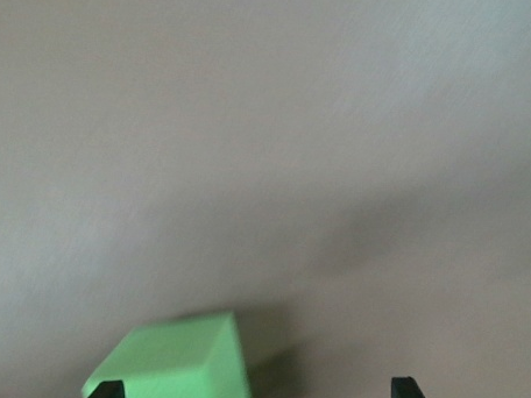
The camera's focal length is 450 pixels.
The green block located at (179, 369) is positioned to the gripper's left.
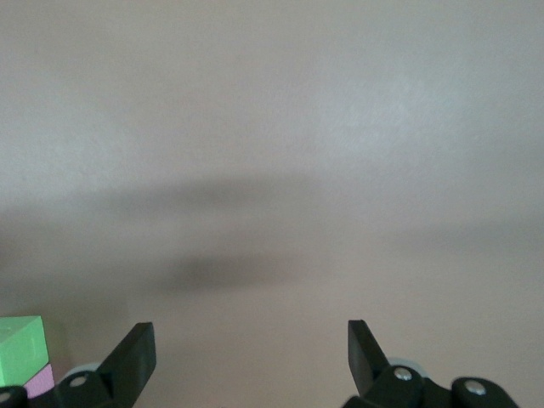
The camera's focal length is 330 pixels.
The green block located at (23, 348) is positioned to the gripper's left.
